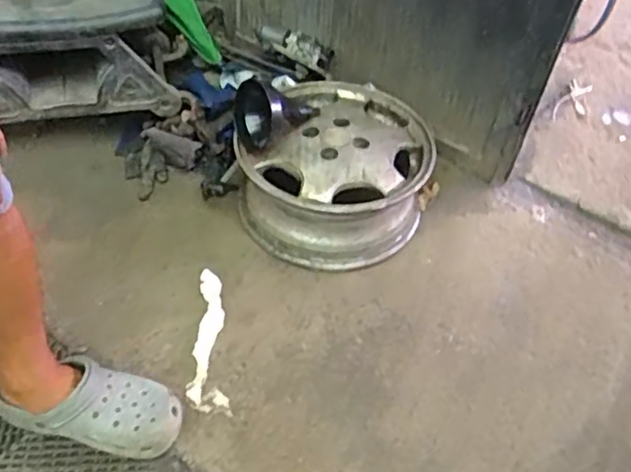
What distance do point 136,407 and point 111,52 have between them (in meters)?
0.679

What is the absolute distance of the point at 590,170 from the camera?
55.83 inches

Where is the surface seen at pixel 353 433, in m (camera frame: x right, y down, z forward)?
(0.061, 0.313, 0.964)

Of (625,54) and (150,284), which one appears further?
(625,54)

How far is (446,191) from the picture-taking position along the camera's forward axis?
1.353 meters

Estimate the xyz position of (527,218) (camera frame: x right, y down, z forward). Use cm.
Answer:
(45.3, -3.7, 130.3)

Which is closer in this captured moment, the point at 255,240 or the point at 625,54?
the point at 255,240

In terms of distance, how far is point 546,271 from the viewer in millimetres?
1231

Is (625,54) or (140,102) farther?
(625,54)

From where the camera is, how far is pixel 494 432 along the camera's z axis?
1.003 meters

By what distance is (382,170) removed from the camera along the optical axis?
1.129m

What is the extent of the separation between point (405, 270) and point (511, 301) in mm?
214

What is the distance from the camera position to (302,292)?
1.145 meters

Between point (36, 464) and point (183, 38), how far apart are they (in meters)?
1.005

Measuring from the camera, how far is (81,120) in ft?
4.534

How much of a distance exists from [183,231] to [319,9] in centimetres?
59.2

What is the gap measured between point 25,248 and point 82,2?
25.61 inches

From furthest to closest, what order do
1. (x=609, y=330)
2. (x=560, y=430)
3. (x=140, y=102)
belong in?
(x=140, y=102)
(x=609, y=330)
(x=560, y=430)

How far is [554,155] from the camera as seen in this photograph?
4.671 feet

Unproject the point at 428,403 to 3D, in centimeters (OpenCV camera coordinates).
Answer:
(18.8, 28.0, 101.9)

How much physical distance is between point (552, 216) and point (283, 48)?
2.340 feet

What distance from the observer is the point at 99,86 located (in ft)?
4.183

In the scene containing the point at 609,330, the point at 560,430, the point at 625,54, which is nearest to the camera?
the point at 560,430
